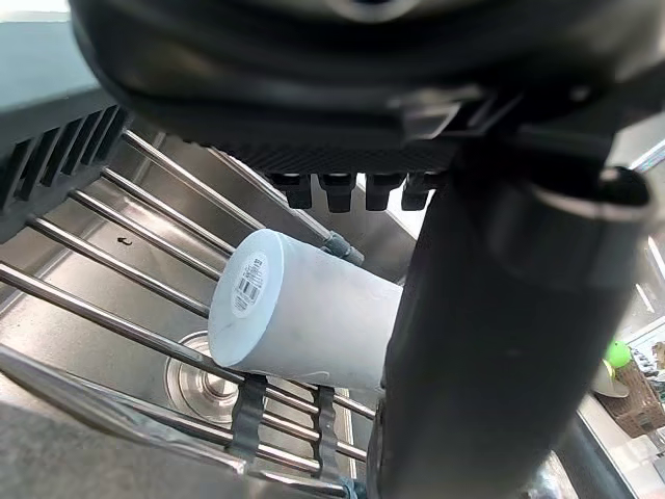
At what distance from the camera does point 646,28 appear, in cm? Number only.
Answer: 3.5
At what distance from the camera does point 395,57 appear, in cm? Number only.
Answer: 4.0
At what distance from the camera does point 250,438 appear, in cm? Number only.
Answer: 16.9
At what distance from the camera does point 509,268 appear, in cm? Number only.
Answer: 4.5
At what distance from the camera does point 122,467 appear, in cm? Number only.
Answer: 7.9
